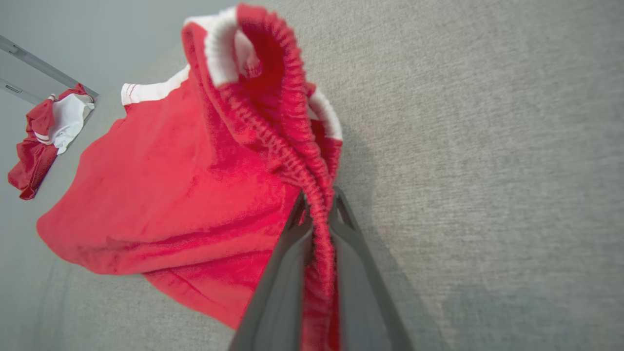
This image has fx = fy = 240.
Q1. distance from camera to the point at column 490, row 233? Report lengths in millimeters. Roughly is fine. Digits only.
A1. 93

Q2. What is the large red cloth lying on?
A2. The large red cloth is lying on a grey surface.

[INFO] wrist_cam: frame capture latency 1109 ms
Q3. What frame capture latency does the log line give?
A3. The log line gives a frame capture latency of 1109 ms.

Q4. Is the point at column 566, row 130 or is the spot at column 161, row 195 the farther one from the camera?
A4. spot at column 161, row 195

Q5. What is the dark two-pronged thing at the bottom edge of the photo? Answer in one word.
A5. Gripper

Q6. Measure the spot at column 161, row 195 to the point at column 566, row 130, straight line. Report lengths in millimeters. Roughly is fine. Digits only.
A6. 224

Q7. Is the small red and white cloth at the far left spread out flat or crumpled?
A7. It is crumpled.

